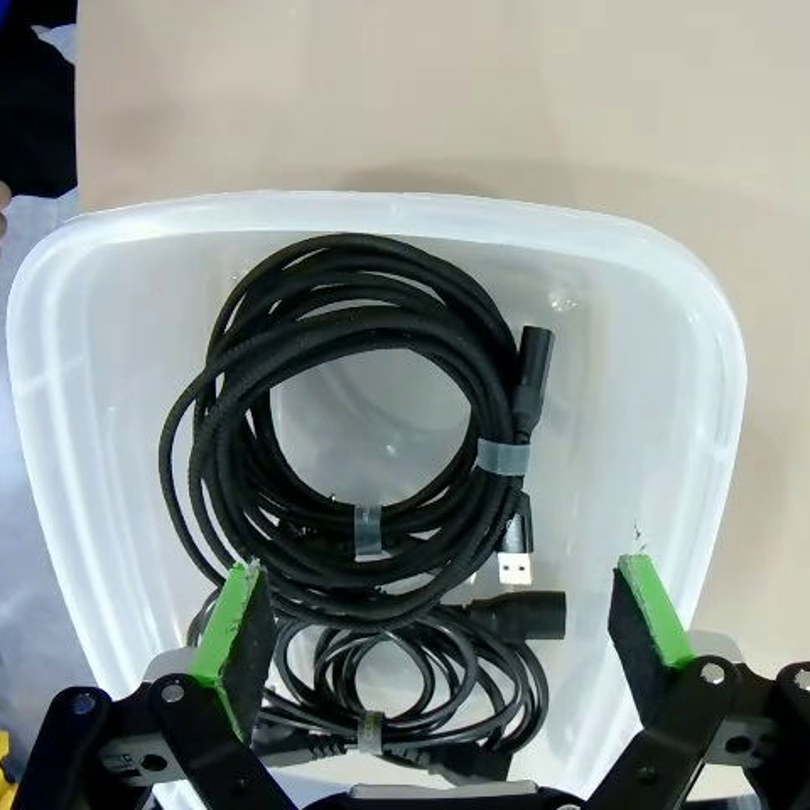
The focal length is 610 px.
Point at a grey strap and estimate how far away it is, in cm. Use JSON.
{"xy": [502, 459], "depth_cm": 20.9}
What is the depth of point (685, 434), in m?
0.153
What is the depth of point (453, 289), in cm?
20.6
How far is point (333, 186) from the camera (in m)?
0.241
